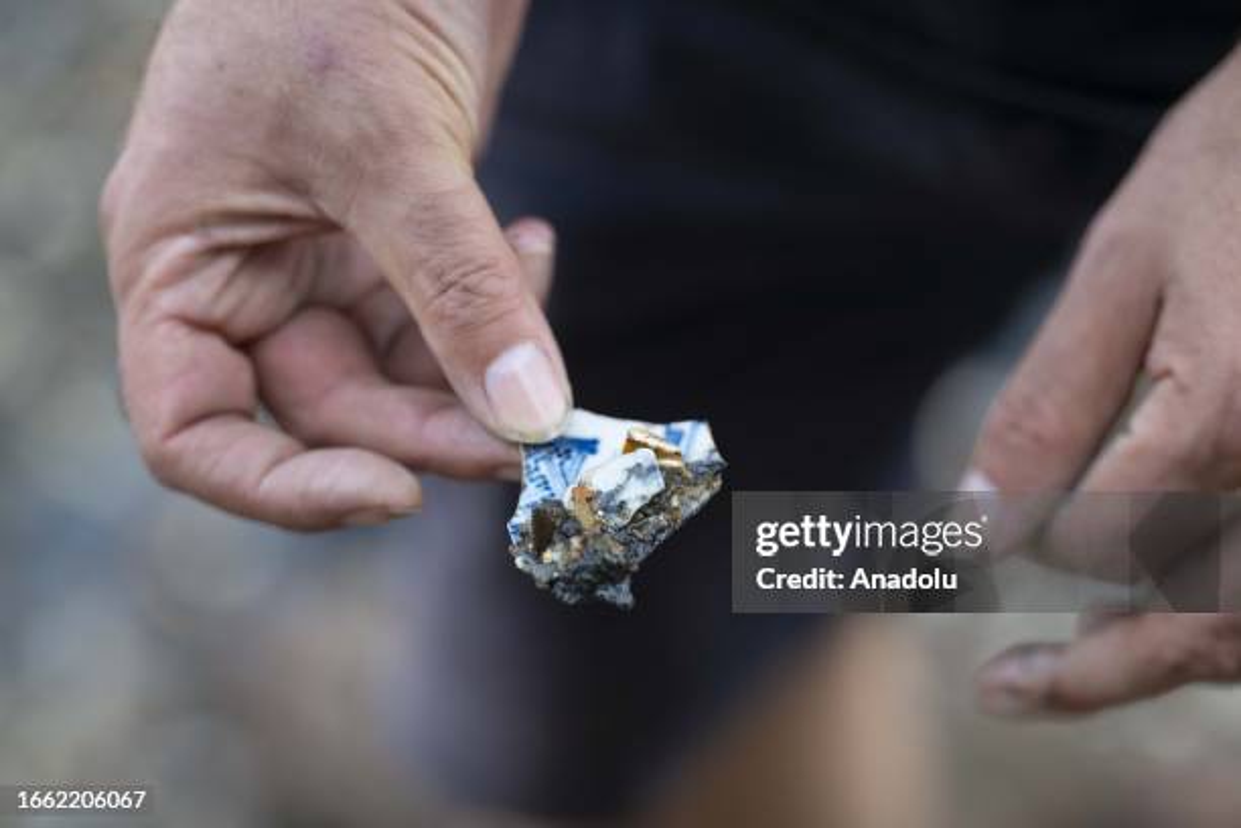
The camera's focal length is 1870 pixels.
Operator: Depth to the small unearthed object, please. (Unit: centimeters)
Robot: About 40.8 cm.
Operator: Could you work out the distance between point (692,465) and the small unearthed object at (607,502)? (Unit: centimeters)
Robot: About 2.2 cm.
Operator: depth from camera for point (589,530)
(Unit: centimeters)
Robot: About 41.0 cm.
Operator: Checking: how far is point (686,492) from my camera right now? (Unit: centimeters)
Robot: About 41.7 cm.
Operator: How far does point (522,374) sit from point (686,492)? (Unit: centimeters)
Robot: About 4.5 cm.
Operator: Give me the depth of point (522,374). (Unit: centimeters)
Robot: About 40.8 cm.
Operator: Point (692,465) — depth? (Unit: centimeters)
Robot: About 41.6 cm.
